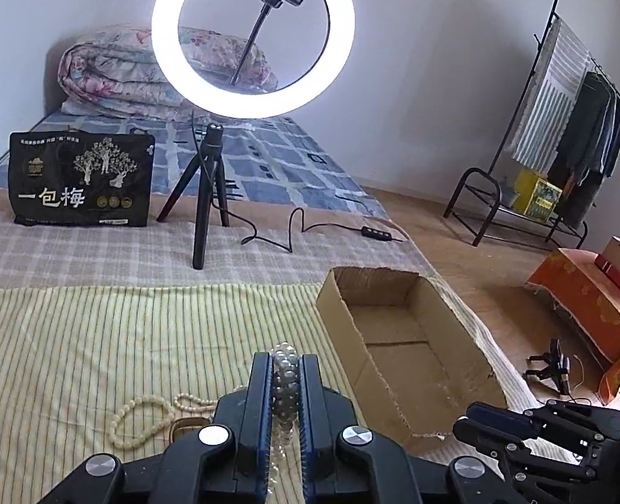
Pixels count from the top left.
The z-distance from the camera to pixel [266, 251] is 58.9 cm.
Depth-wise, of pixel [270, 102] and pixel [179, 430], the nearer is pixel [179, 430].
Pixel [495, 169] appears at a camera distance of 210.4 cm.
Between pixel [99, 288] and pixel [219, 18], the lens is nearest to pixel [99, 288].
Pixel [270, 102] and pixel [266, 251] are 23.9 cm apart.
From the lens, pixel [343, 459] is about 7.1 cm away.
